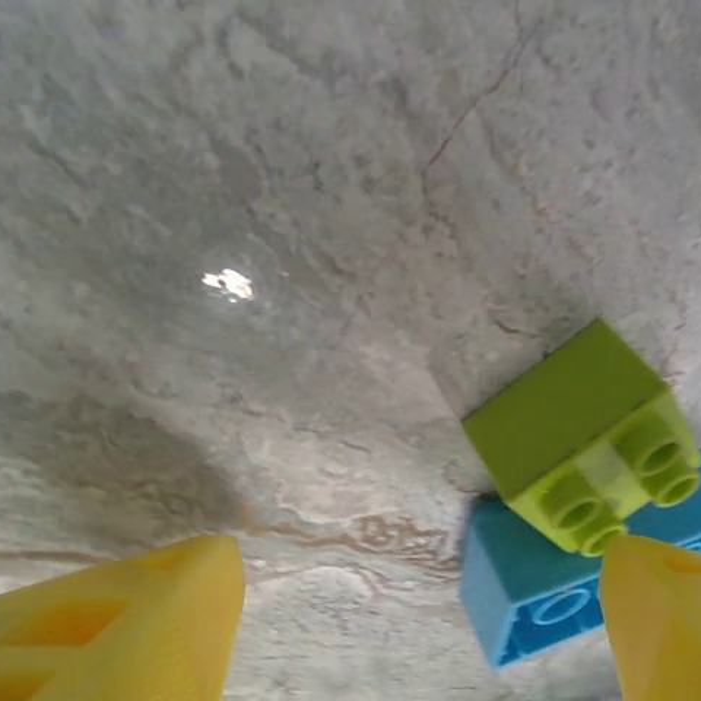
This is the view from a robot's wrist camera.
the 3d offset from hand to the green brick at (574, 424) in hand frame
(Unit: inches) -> 1.0 to the right, 0.8 up and 0.5 forward
